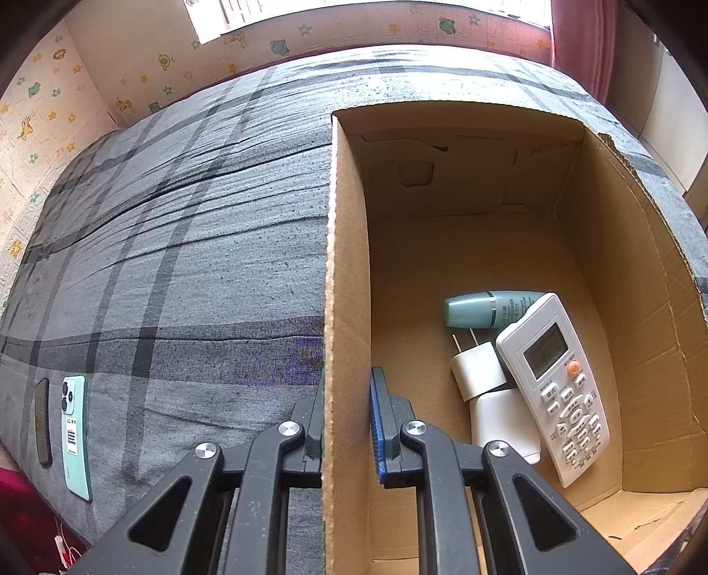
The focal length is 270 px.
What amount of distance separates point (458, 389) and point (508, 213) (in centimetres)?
17.7

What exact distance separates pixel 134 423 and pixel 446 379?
0.907 feet

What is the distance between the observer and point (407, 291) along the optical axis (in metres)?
0.204

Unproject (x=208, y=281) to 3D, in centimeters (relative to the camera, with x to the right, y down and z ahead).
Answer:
(-13.9, -2.4, 24.2)

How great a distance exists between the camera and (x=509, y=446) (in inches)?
2.52

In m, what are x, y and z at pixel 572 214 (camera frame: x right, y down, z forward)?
(0.214, -0.088, 0.184)

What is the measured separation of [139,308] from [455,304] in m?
0.314

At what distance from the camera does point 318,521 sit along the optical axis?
0.451ft

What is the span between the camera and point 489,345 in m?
0.153

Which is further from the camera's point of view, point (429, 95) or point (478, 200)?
point (429, 95)

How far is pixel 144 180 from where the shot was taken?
386mm

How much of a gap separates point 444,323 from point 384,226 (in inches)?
4.07

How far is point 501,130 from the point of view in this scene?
0.499 ft

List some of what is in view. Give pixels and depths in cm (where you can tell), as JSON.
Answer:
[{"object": "white plug adapter", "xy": [477, 369], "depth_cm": 14.8}, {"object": "white block", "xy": [507, 420], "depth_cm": 12.8}, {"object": "mint-green phone", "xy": [75, 436]}, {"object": "teal bottle", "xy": [487, 308], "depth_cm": 16.4}, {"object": "dark phone", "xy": [43, 425]}, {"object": "orange button", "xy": [574, 368], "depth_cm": 11.1}]

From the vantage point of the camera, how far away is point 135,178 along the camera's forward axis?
406mm

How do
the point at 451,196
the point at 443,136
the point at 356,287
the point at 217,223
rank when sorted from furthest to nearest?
the point at 217,223 > the point at 451,196 > the point at 443,136 > the point at 356,287

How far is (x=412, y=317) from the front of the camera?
0.639 ft

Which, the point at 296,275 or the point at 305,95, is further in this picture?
the point at 305,95
